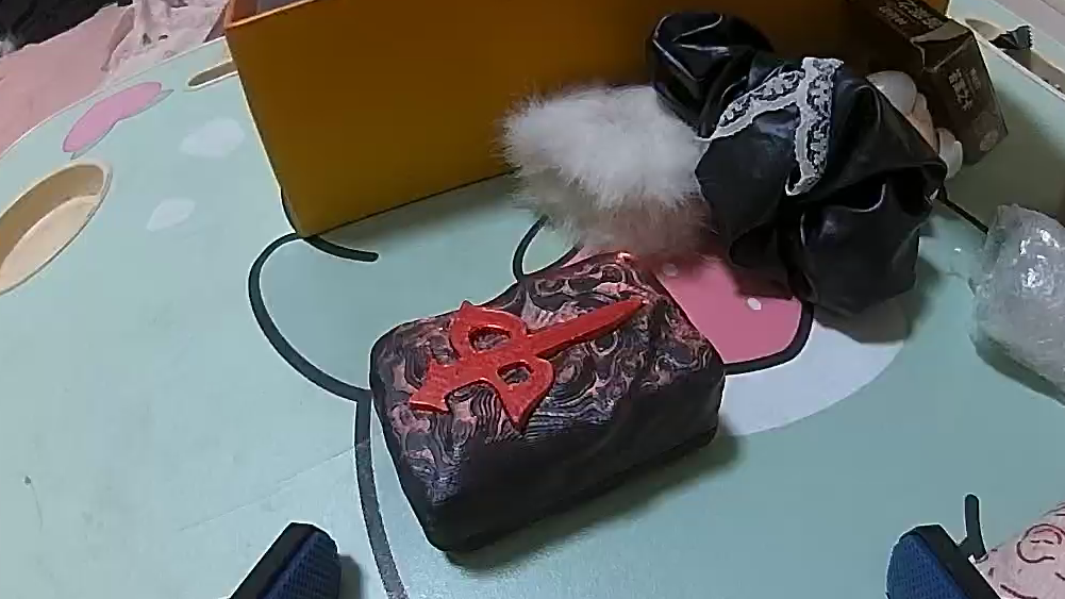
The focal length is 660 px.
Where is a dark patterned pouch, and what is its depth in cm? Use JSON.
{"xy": [550, 400], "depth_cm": 11.5}
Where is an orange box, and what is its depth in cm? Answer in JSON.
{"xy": [443, 80], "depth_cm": 15.8}
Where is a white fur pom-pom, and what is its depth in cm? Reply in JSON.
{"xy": [594, 161], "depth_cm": 16.2}
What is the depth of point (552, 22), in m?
0.159
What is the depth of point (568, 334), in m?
0.122
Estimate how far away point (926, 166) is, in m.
0.134
